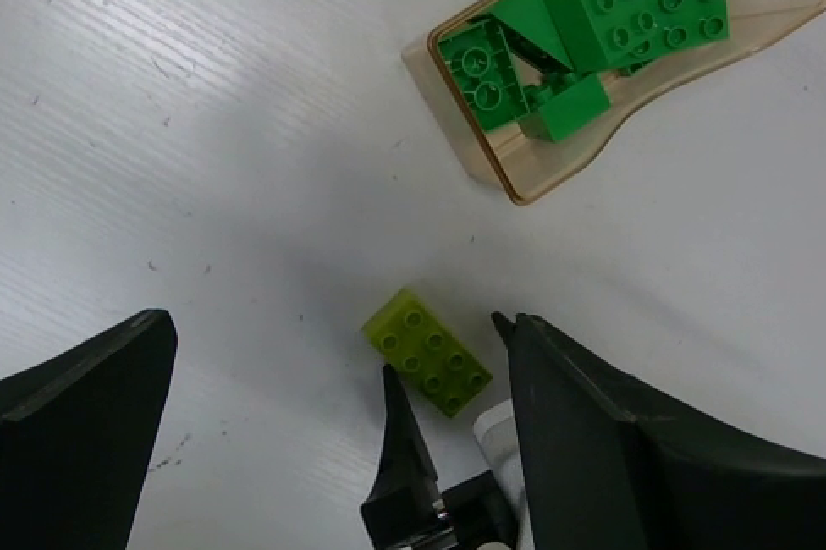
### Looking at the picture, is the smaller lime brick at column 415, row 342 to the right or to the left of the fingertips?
right

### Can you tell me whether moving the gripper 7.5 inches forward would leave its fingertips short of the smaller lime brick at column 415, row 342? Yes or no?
No

